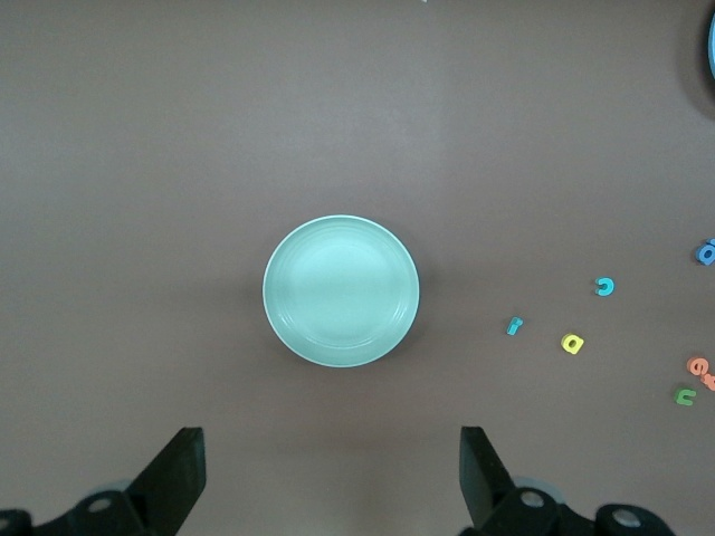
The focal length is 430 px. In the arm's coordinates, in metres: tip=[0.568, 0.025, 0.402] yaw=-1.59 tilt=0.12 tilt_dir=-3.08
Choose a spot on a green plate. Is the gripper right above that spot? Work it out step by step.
Green plate: pixel (341, 284)
Spot straight below the gripper: (349, 256)
Gap right in the image ≈ -0.012 m
Gap up in the image ≈ -0.037 m
Image right, in the arm's axes = (cos(yaw), sin(yaw)) = (cos(-1.59), sin(-1.59)) = (-0.019, -1.000)
Image up, in the arm's axes = (-sin(yaw), cos(yaw)) = (1.000, -0.019)
Move = gap right * image right + gap up * image up = -0.012 * (-0.019, -1.000) + (-0.037) * (1.000, -0.019) = (-0.037, 0.013) m
Target = tip + move = (0.568, 0.025) + (-0.037, 0.013) = (0.531, 0.038) m
Distance to move = sqrt((-0.037)^2 + 0.013^2) = 0.039 m
Lined up (within 0.02 m)? 0.039 >= 0.02, so no
